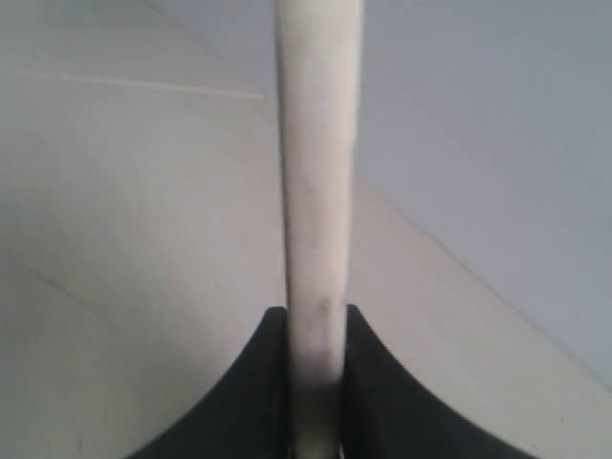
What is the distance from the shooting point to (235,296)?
0.33 meters

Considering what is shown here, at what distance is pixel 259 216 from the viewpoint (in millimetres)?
437

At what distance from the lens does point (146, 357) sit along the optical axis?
26.9cm

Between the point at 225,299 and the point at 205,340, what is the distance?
0.134 ft

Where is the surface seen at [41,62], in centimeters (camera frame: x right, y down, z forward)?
(-32.3, -18.2, 58.4)

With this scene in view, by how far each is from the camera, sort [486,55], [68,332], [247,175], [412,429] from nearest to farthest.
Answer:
[412,429] → [68,332] → [486,55] → [247,175]

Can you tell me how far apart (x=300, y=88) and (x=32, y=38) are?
0.72 m

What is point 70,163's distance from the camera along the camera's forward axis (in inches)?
16.40

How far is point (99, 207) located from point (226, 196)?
0.12 meters

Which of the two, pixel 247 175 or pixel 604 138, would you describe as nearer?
pixel 604 138

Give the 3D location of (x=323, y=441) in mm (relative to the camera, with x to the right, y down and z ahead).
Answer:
(4, 45, 93)

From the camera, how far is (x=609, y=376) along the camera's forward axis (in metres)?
0.38

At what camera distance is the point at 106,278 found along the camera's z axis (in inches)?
12.30

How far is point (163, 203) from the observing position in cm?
40.8

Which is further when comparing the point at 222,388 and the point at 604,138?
the point at 604,138

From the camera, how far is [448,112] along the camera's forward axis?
472mm

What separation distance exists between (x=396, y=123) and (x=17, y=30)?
1.755 ft

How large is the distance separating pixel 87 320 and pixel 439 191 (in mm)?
349

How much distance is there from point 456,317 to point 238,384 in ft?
1.14

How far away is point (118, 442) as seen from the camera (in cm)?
22.4

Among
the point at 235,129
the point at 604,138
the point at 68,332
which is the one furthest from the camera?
the point at 235,129

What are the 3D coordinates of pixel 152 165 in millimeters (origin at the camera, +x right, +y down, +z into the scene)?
(-147, -43, 458)

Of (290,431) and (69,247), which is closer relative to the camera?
(290,431)
